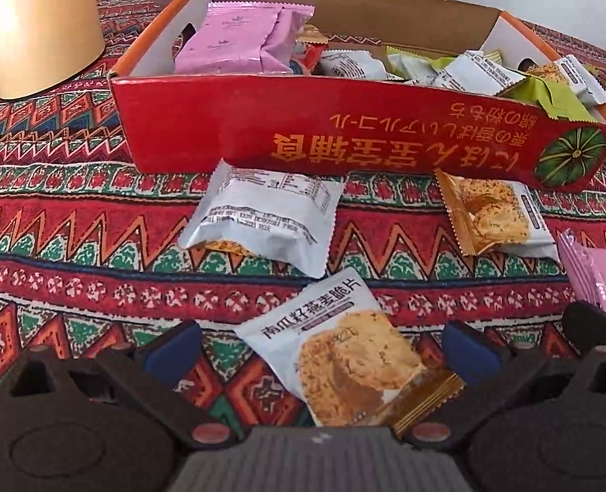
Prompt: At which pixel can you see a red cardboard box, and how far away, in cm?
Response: [227, 127], 19.3 centimeters

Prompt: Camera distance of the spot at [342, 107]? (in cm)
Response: Somewhere near 18.2 centimeters.

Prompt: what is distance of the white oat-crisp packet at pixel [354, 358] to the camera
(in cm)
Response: Somewhere near 13.3 centimeters.

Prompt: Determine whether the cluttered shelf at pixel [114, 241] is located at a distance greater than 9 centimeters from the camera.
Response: This photo doesn't show any cluttered shelf.

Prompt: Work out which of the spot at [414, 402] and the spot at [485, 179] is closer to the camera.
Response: The spot at [414, 402].

